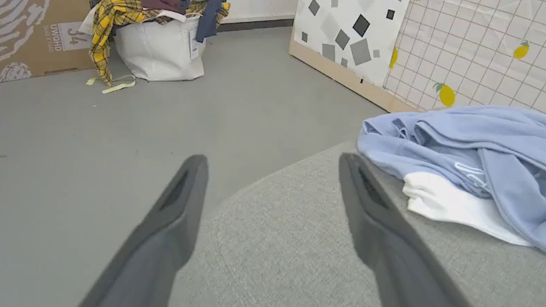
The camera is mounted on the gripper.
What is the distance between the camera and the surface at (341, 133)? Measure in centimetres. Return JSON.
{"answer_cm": 113.5}
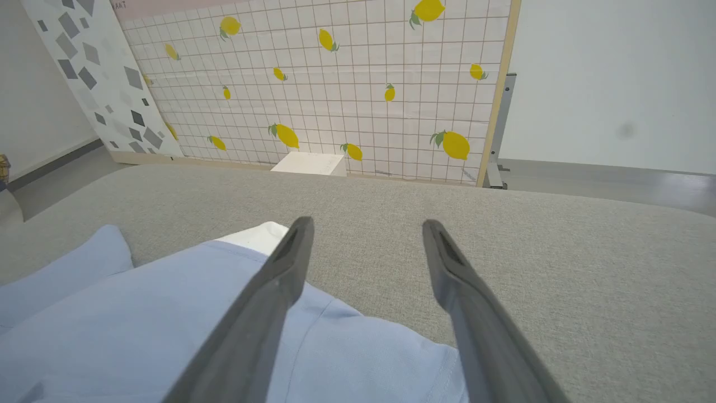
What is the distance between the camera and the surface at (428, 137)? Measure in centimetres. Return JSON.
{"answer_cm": 87.0}
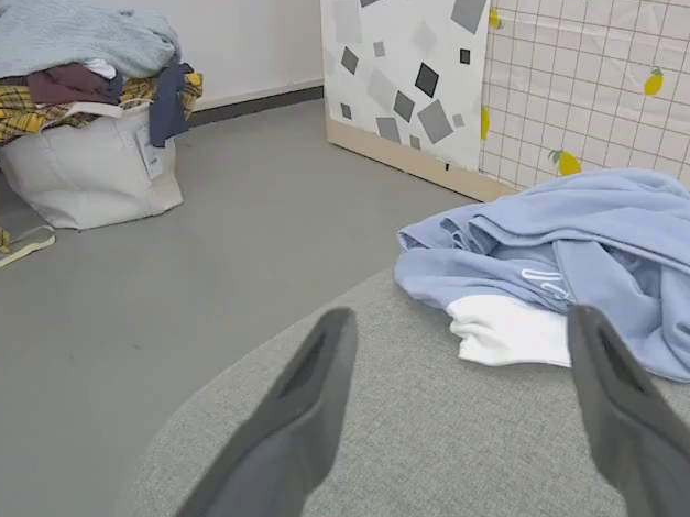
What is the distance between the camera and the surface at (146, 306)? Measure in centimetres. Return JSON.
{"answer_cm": 103.2}
